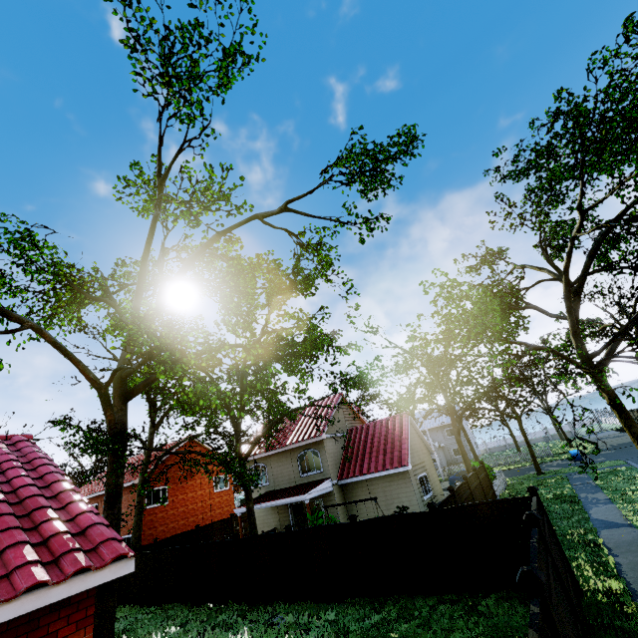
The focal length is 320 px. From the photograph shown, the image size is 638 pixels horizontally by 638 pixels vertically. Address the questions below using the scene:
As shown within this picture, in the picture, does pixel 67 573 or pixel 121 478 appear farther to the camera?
pixel 121 478

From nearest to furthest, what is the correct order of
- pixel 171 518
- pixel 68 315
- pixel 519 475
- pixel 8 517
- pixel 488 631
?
1. pixel 8 517
2. pixel 488 631
3. pixel 68 315
4. pixel 171 518
5. pixel 519 475

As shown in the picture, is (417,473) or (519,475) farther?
(519,475)

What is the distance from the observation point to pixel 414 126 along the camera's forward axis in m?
16.3

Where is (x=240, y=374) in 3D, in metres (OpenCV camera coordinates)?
(-4.11, 2.91, 16.77)

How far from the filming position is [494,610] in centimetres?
817

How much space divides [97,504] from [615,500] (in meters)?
38.1

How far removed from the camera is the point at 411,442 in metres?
22.6

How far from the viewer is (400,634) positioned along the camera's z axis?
8.09 m

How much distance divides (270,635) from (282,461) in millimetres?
14025

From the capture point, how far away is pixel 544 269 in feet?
45.5

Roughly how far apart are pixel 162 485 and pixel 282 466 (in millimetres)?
12291

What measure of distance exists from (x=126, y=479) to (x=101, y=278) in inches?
732

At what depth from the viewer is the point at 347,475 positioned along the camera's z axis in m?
21.8

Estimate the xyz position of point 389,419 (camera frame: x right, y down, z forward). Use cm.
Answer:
(536, 765, 2434)

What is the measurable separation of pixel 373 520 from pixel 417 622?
2975 mm

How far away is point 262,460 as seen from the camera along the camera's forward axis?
82.0ft

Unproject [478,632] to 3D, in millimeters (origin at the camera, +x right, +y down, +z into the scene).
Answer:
(3711, 7271, 7398)

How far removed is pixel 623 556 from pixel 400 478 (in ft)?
37.8

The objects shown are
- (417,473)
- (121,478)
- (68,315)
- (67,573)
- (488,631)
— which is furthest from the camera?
(417,473)

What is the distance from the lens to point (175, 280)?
59.2ft

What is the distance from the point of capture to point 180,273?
1873cm

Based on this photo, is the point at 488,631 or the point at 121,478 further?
the point at 121,478
